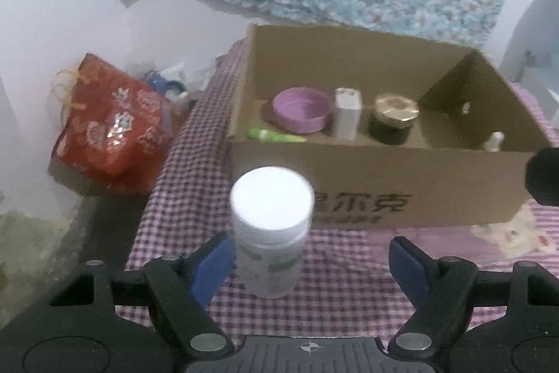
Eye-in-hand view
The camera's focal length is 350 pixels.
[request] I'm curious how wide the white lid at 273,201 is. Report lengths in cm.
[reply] Something like 5.0 cm.
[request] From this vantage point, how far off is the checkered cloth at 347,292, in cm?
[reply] About 27.6 cm from the camera.
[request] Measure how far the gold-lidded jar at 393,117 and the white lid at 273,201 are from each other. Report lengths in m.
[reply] Somewhere around 0.229 m.
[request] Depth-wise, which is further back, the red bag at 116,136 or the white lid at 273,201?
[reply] The farther one is the red bag.
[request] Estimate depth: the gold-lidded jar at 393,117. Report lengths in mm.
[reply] The camera is 391 mm from the gold-lidded jar at 393,117.
